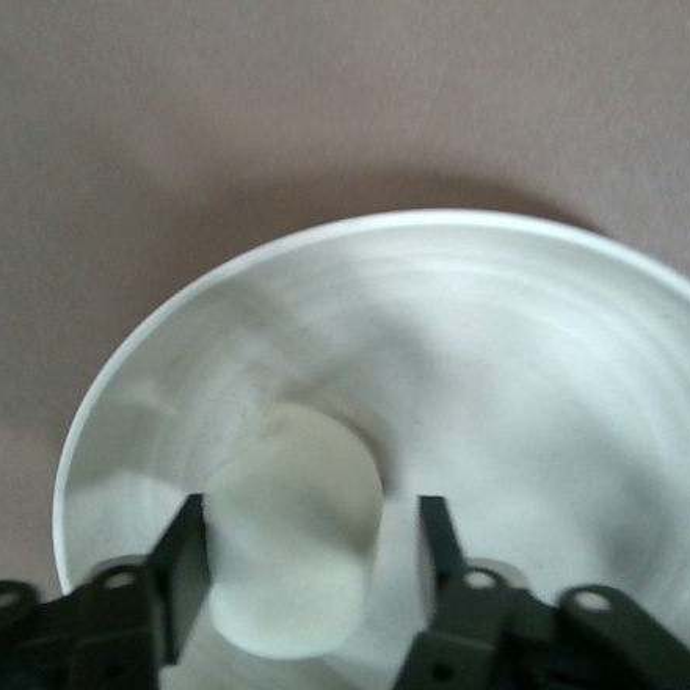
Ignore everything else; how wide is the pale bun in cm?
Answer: 4.1
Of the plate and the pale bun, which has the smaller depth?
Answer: pale bun
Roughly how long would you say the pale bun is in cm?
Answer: 6.1
